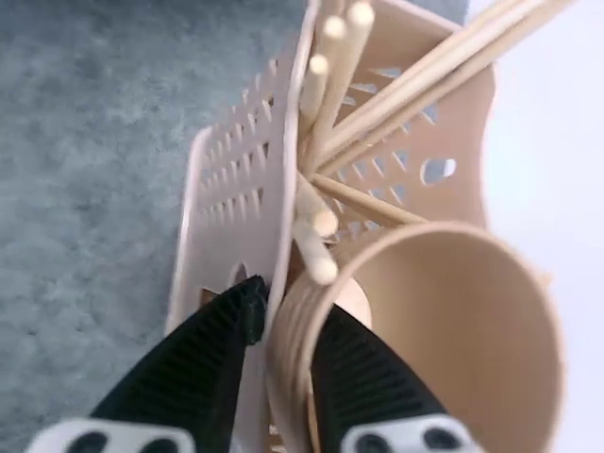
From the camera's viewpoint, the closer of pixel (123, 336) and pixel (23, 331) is pixel (23, 331).
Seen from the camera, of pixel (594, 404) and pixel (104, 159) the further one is pixel (594, 404).
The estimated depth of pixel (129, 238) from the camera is 10.2 inches.
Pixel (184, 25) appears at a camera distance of 10.3 inches.
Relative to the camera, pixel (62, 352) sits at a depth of 9.6 inches.
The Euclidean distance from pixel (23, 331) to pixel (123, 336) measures 2.2 inches.
